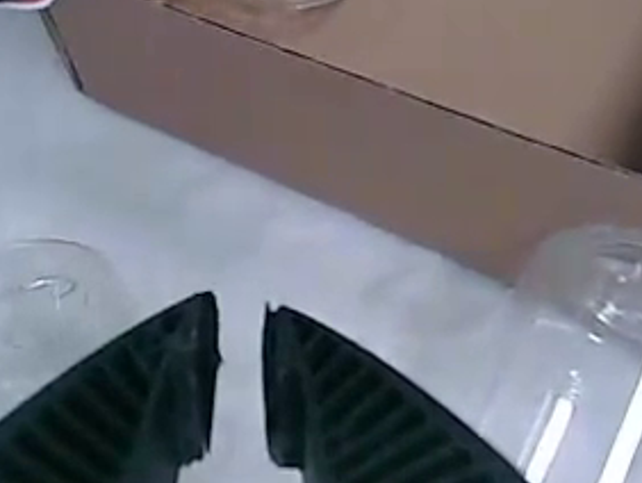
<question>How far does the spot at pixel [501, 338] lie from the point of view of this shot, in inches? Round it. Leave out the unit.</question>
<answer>8</answer>
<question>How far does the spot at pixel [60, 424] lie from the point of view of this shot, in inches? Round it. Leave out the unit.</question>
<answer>4</answer>
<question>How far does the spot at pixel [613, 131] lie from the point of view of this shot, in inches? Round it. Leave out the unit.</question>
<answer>9</answer>
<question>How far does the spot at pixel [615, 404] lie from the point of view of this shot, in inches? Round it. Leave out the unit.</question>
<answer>8</answer>
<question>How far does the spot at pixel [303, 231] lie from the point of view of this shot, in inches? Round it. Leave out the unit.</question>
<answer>9</answer>
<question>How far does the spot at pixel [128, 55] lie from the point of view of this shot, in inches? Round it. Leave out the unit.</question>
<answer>8</answer>
